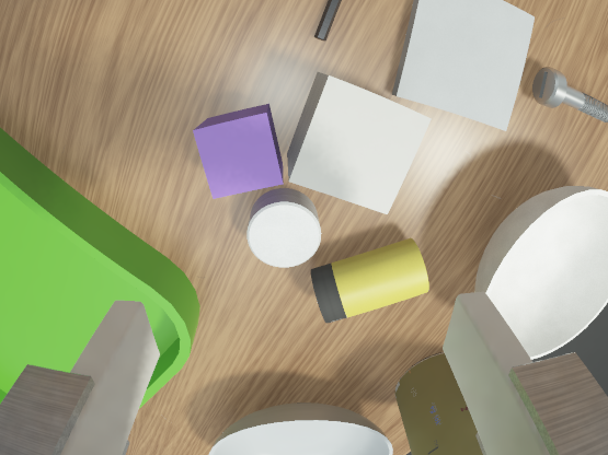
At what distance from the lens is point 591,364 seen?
1365 millimetres

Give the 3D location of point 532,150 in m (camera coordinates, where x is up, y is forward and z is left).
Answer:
(0.047, 0.189, -0.142)

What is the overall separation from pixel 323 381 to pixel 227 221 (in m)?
0.152

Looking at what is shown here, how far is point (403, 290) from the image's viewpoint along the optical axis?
0.187 meters

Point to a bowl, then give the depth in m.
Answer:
(555, 264), 0.223 m

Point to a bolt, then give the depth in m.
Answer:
(557, 92), 0.152 m

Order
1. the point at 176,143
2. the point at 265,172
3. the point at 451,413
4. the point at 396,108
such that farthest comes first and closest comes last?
the point at 451,413
the point at 176,143
the point at 265,172
the point at 396,108

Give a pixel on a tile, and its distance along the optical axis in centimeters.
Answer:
(462, 50), 15.5 centimeters

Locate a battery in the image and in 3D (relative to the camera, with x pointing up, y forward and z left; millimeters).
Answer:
(369, 280), at (-28, 187, -35)

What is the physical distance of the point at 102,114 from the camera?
0.166 metres

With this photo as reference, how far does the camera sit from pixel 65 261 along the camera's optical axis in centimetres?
20.2

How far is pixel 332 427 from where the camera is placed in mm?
291

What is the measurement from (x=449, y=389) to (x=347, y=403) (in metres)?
0.094

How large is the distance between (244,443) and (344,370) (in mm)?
127

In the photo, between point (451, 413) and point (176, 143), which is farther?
point (451, 413)

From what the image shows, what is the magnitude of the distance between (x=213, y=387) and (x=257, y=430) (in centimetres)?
6.7

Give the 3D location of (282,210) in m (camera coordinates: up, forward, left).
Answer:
(0.008, 0.175, 0.011)

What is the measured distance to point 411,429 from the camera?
22.5 cm

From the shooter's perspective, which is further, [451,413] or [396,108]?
[451,413]

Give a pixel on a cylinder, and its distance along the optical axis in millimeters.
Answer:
[284,228], 179 millimeters

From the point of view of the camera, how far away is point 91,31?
145mm

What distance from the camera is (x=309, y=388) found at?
0.268 m

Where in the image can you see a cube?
(354, 143)
